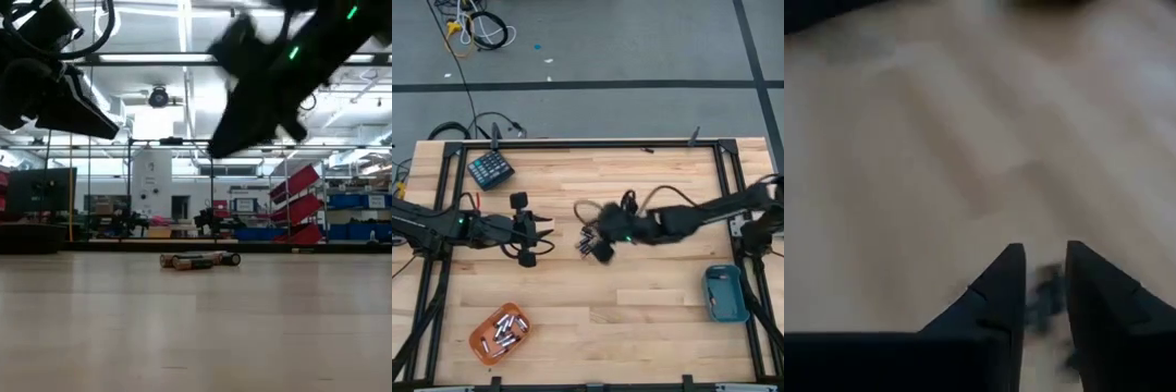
how far left-right is the blurred batteries at (1041, 305) relative to the hand
Answer in a sentence. The lateral offset of the blurred batteries at (1041, 305) from the gripper fingertips is 1.3 centimeters right.
In the wrist camera's image, what's the vertical gap between the blurred batteries at (1041, 305) and the gripper's pointing direction? Answer in a sentence. The end-effector-frame vertical offset from the gripper line to the blurred batteries at (1041, 305) comes out to 8.7 centimeters down.
